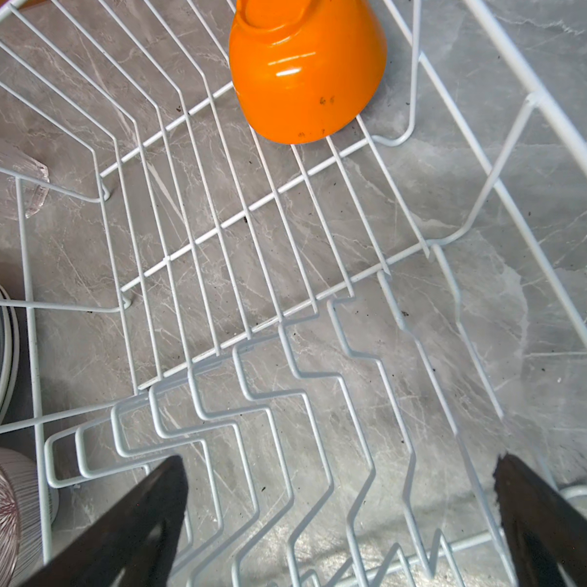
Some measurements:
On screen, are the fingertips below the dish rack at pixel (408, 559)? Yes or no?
No.

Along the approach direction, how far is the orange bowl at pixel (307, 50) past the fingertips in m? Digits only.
0.173

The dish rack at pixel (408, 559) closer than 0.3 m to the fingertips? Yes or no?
Yes.

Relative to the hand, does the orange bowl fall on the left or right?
left

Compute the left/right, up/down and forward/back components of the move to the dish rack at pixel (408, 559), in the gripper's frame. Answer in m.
right by 0.042, then down by 0.135, then forward by 0.043

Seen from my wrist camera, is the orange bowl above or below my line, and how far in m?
up by 0.116

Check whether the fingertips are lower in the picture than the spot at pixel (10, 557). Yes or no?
No.

